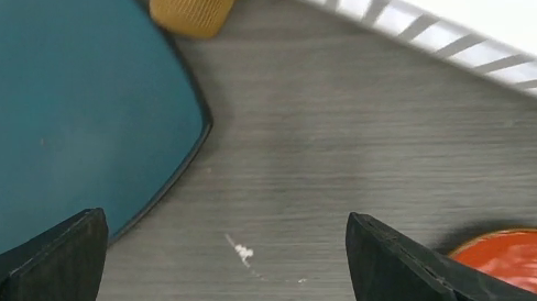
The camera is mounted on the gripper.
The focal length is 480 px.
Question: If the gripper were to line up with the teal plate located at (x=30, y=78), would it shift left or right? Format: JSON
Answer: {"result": "left"}

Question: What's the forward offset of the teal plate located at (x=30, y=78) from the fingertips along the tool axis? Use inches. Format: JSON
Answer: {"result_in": 6}

